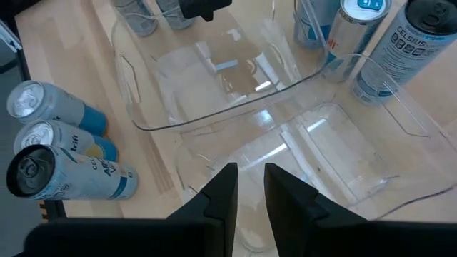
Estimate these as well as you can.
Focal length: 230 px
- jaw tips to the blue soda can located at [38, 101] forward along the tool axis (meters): 0.198
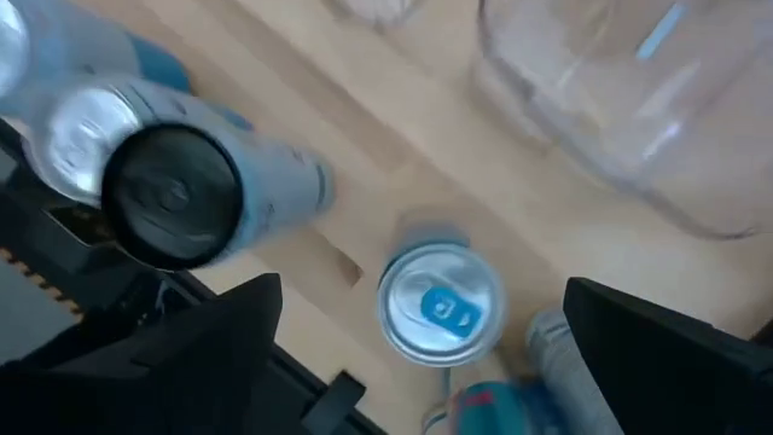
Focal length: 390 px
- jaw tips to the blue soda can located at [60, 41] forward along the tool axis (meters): 0.100
